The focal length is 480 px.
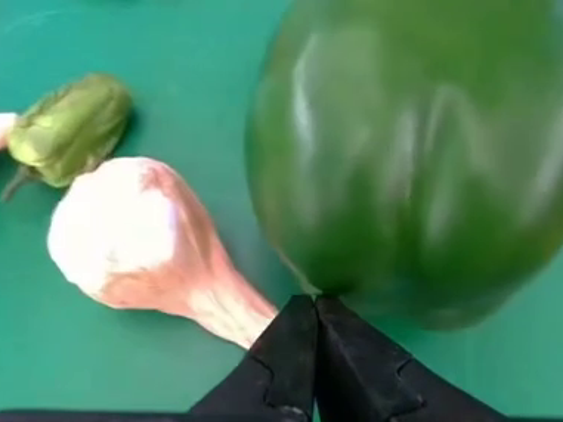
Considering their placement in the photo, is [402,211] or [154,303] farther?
[154,303]

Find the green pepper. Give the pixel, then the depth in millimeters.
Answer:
(427, 135), 91 millimeters

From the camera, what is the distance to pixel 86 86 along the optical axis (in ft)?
0.50

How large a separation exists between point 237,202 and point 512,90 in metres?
0.09

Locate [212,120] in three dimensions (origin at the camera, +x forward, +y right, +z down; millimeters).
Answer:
(167, -24, -32)

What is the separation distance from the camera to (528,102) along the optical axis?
0.09 meters

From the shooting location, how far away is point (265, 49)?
0.18 metres

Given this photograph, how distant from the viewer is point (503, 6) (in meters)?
0.10

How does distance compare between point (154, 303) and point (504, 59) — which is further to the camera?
point (154, 303)

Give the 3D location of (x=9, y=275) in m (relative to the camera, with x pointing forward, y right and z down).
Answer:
(0.143, -0.085, 0.020)

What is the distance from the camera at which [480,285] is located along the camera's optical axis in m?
0.10

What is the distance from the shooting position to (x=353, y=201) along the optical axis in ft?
0.31

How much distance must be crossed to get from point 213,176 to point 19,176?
63 millimetres

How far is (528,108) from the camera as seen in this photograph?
0.304ft

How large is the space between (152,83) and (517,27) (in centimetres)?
12.0

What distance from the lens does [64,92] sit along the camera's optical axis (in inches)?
5.93

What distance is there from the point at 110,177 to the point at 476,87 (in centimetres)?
8.5

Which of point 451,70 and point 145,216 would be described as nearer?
point 451,70
